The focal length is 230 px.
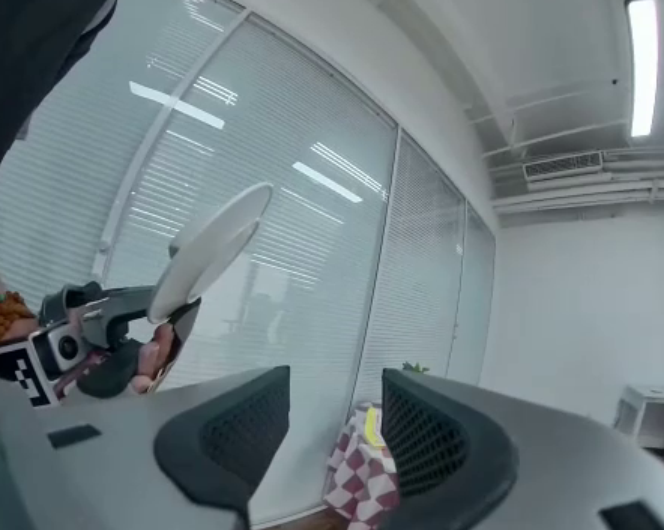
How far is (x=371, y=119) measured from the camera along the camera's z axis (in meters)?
1.193

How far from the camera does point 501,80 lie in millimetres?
1480

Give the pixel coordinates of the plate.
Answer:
(214, 248)

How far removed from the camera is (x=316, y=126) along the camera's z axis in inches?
37.99

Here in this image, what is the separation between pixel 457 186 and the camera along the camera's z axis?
180.9cm

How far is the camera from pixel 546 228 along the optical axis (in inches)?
89.51

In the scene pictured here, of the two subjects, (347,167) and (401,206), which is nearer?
(347,167)

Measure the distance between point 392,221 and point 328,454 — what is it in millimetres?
1325

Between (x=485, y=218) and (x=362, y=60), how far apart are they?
2.127 m

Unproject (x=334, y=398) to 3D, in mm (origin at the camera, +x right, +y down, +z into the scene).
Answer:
(8, 646, 1006)

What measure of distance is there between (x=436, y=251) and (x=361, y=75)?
4.186 feet

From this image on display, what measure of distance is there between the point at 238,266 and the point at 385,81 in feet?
4.830

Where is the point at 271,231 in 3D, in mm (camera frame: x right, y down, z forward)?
(-231, -125, 840)

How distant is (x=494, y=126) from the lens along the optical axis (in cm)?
204.3

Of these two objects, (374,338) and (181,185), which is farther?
(374,338)

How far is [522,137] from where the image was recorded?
1.968 meters

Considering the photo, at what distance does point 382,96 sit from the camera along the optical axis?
120.1 cm

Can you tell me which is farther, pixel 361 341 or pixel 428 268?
pixel 428 268
